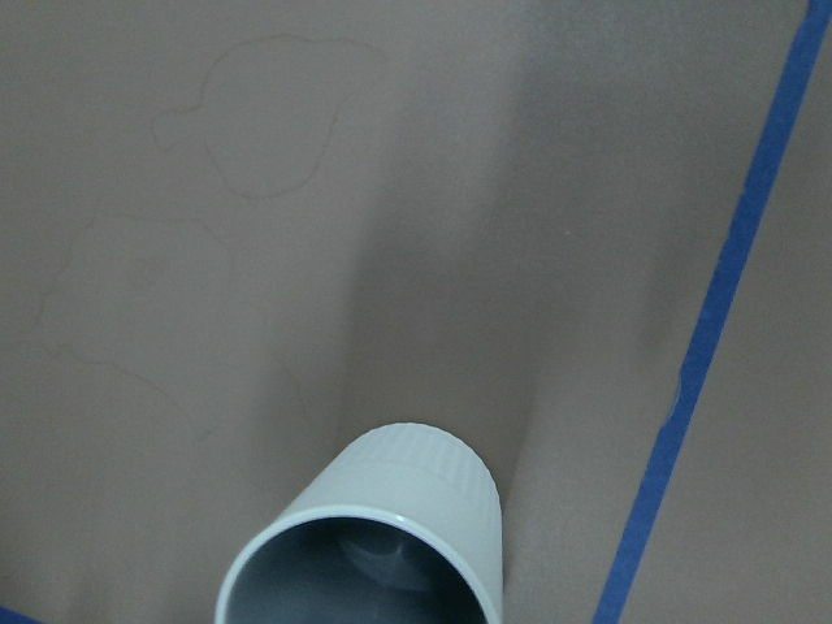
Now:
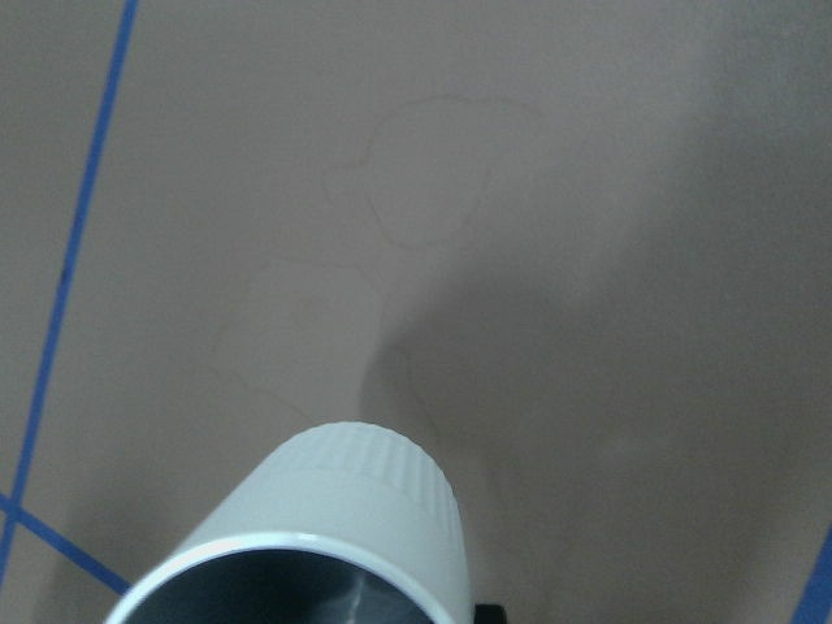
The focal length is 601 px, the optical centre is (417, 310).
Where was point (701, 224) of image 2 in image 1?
[542, 164]
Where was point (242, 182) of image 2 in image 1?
[56, 129]
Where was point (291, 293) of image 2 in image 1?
[127, 252]
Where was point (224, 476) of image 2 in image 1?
[64, 460]
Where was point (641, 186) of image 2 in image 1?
[486, 128]
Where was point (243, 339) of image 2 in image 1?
[74, 308]
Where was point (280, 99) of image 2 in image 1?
[94, 33]
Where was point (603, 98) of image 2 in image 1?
[447, 39]
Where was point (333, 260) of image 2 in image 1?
[172, 214]
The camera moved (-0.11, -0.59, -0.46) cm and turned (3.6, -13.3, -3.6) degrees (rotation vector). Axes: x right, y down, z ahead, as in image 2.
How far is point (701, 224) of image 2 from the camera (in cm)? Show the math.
In image 1: (542, 164)
Lens distortion: small
Without the rotation = (542, 164) rotated by (-3.6, 13.3, 3.6) degrees = (704, 207)
Disparity in y = 207 - 224 = -17 px
Pixels from centre = 207 - 310 = -103 px
Depth = (focal length · move down - pixels from centre · move ahead) / disparity = (601 · (-0.59) - (-103) · (-0.46)) / (-17) = (-354.59 - 47.38) / (-17) = -401.97 / (-17) = 23.6 cm
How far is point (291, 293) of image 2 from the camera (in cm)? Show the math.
In image 1: (127, 252)
Lens distortion: small
Without the rotation = (127, 252) rotated by (-3.6, 13.3, 3.6) degrees = (288, 281)
Disparity in y = 281 - 293 = -12 px
Pixels from centre = 281 - 310 = -29 px
Depth = (focal length · move down - pixels from centre · move ahead) / disparity = (601 · (-0.59) - (-29) · (-0.46)) / (-12) = (-354.59 - 13.34) / (-12) = -367.93 / (-12) = 30.7 cm
